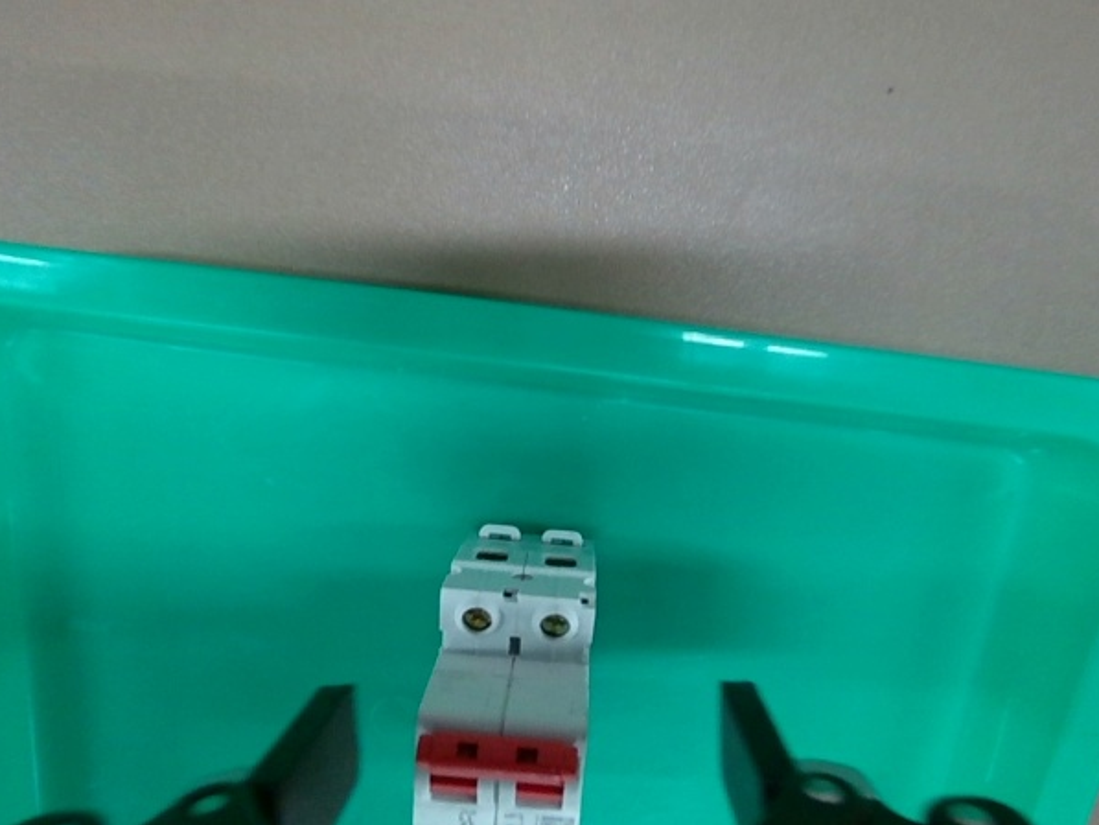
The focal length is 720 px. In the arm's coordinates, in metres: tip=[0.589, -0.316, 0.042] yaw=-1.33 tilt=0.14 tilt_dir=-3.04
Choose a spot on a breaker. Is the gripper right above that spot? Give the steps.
Breaker: at (503, 709)
Where the gripper would land: (537, 704)
Error right in the picture ~ -0.006 m
Error up in the picture ~ 0.007 m
Picture right, in the arm's axes = (cos(yaw), sin(yaw)) = (cos(-1.33), sin(-1.33)) = (0.238, -0.971)
Picture up, in the arm's axes = (-sin(yaw), cos(yaw)) = (0.971, 0.238)
Move = error right * picture right + error up * picture up = -0.006 * (0.238, -0.971) + 0.007 * (0.971, 0.238) = (0.005, 0.007) m
Target = tip + move = (0.589, -0.316) + (0.005, 0.007) = (0.594, -0.309) m
Length of the move = sqrt(0.005**2 + 0.007**2) = 0.009 m
Lined up (within 0.02 m)? 0.009 < 0.02, so yes
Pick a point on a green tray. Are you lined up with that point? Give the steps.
Green tray: at (245, 464)
Where the gripper would land: (537, 704)
Error right in the picture ~ -0.085 m
Error up in the picture ~ 0.044 m
Picture right, in the arm's axes = (cos(yaw), sin(yaw)) = (cos(-1.33), sin(-1.33)) = (0.238, -0.971)
Picture up, in the arm's axes = (-sin(yaw), cos(yaw)) = (0.971, 0.238)
Move = error right * picture right + error up * picture up = -0.085 * (0.238, -0.971) + 0.044 * (0.971, 0.238) = (0.022, 0.093) m
Target = tip + move = (0.589, -0.316) + (0.022, 0.093) = (0.611, -0.223) m
Length of the move = sqrt(0.022**2 + 0.093**2) = 0.096 m
Lined up (within 0.02 m)? 0.096 >= 0.02, so no
